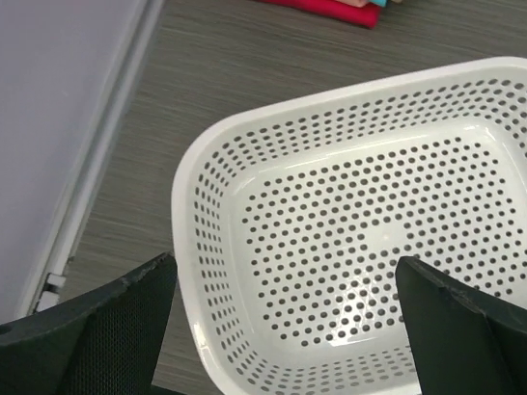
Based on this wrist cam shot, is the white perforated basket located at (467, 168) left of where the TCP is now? no
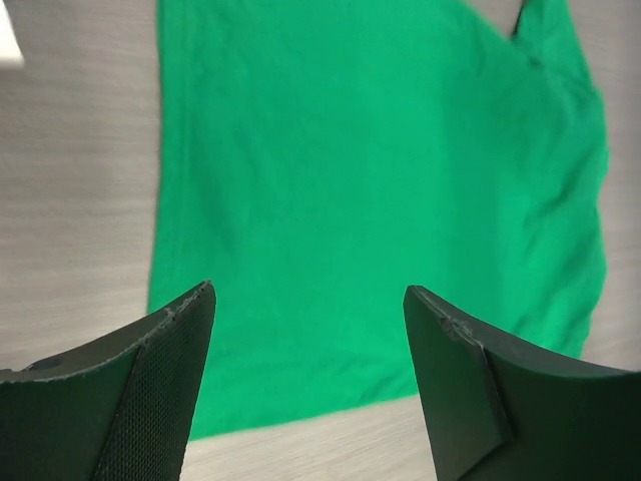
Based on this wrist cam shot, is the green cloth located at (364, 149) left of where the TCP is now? no
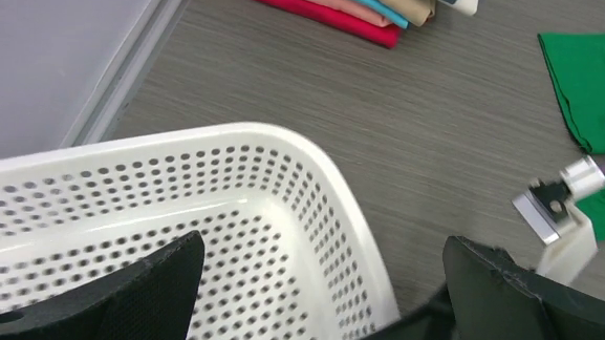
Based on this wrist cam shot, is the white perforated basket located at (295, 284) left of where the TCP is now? yes
